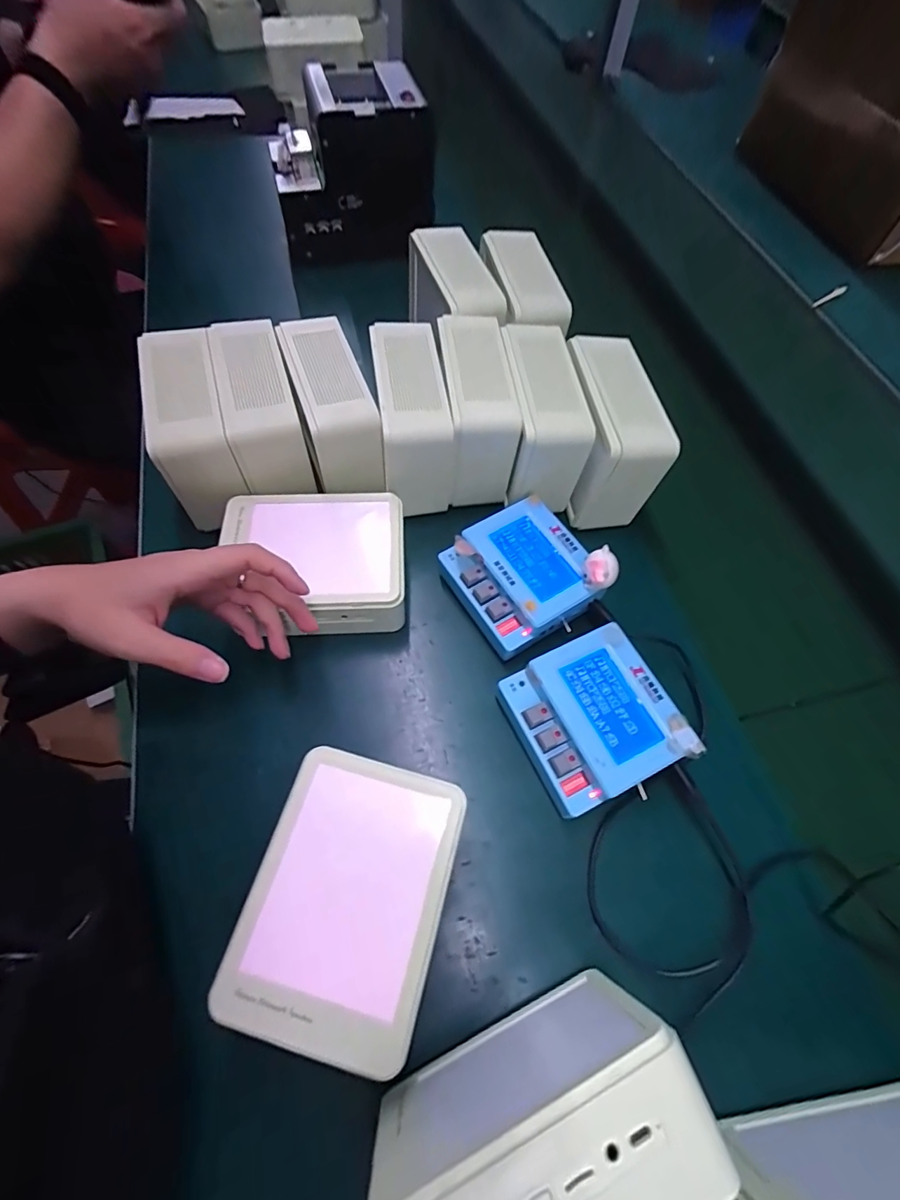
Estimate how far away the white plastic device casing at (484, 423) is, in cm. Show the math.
Edge pixels: (475, 316), (490, 503)
Physical size ≈ 17.0 cm
Size in the image = √((490 − 475)² + (503 − 316)²) = 188 px
Focal length ≈ 480 px
Distance = focal length × physical size / size in the image = 480 × 17.0 / 188 = 43.4 cm
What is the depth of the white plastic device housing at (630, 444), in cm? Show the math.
Edge pixels: (621, 338), (620, 527)
Physical size ≈ 16.9 cm
Size in the image = √((621 − 620)² + (527 − 338)²) = 189 px
Distance = focal length × physical size / size in the image = 480 × 16.9 / 189 = 42.9 cm
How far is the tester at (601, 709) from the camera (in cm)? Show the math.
Edge pixels: (562, 644), (641, 788)
Physical size ≈ 11.7 cm
Size in the image = √((641 − 562)² + (788 − 644)²) = 164 px
Distance = focal length × physical size / size in the image = 480 × 11.7 / 164 = 34.2 cm
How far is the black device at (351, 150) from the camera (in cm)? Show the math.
Edge pixels: (360, 63), (359, 261)
Physical size ≈ 25.2 cm
Size in the image = √((360 − 359)² + (261 − 63)²) = 198 px
Distance = focal length × physical size / size in the image = 480 × 25.2 / 198 = 61.1 cm
